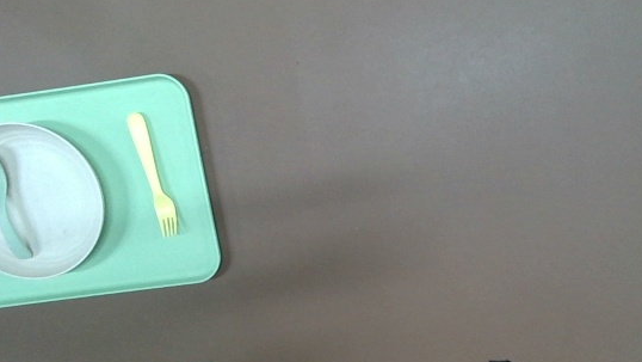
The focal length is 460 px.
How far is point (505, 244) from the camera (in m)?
0.59
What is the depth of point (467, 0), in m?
0.54
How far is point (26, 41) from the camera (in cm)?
56.0
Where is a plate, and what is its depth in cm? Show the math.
Position in the image: (53, 212)
Edges: (51, 132), (51, 276)
Size in the image = 276 - 132 = 144 px
Physical size: about 18.7 cm
Distance = focal length * physical size / size in the image = 460 * 18.7 / 144 = 59.7 cm
